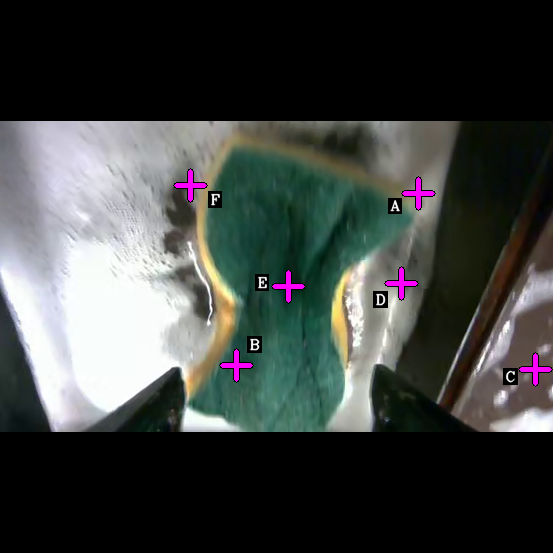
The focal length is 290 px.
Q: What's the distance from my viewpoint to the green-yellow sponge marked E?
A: 107 millimetres
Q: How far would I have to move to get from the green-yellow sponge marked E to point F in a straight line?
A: 54 millimetres
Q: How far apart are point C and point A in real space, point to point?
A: 140 millimetres
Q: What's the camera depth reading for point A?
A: 116 millimetres
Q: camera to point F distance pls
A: 113 millimetres
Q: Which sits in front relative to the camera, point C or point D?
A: Point D
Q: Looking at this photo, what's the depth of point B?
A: 117 millimetres
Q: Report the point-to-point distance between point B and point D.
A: 81 millimetres
